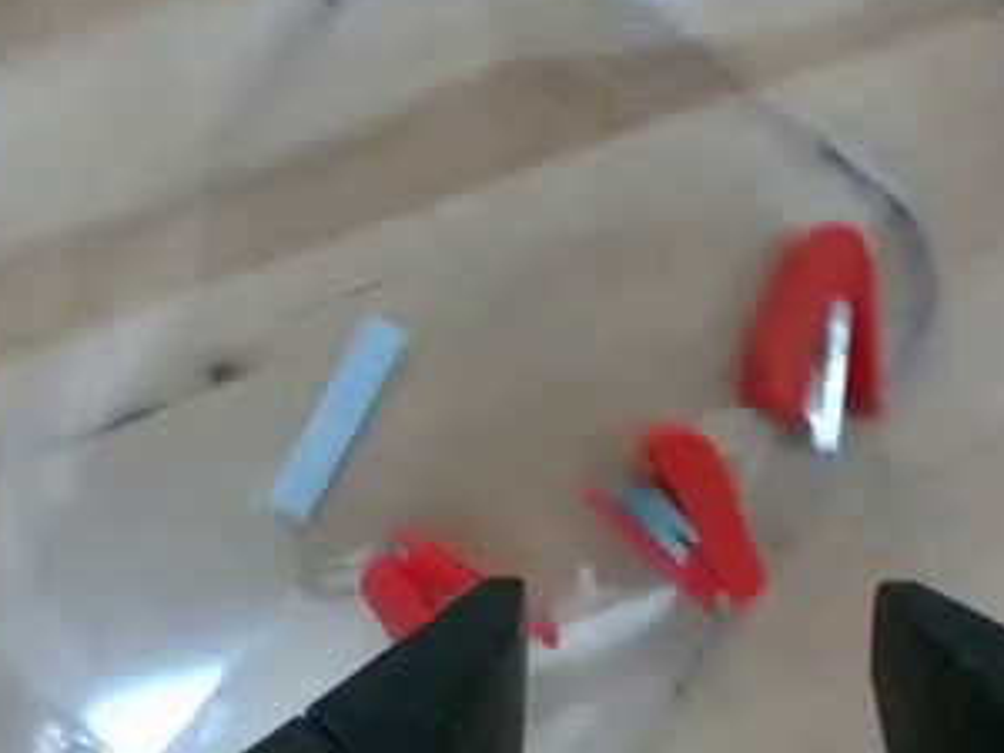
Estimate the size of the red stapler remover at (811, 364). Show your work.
Real size ≈ 4.5 cm
Opposite edges: (811, 229), (811, 440)
Apparent size = 440 - 229 = 211 px
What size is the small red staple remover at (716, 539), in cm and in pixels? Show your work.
Real size ≈ 3.6 cm
Opposite edges: (644, 466), (762, 585)
Apparent size = sqrt((762 - 644)^2 + (585 - 466)^2) = 168 px
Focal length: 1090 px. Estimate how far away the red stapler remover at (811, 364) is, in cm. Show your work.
Depth = focal length * real size / apparent size = 1090 * 4.5 / 211 = 23.2 cm
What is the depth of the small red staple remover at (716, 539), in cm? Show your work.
Depth = focal length * real size / apparent size = 1090 * 3.6 / 168 = 23.4 cm
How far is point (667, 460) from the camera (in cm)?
23.1
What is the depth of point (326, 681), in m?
0.23
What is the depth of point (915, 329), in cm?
23.7
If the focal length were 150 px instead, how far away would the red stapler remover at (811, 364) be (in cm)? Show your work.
Depth = focal length * real size / apparent size = 150 * 4.5 / 211 = 3.2 cm
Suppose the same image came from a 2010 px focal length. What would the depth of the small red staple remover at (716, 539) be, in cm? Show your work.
Depth = focal length * real size / apparent size = 2010 * 3.6 / 168 = 43.1 cm
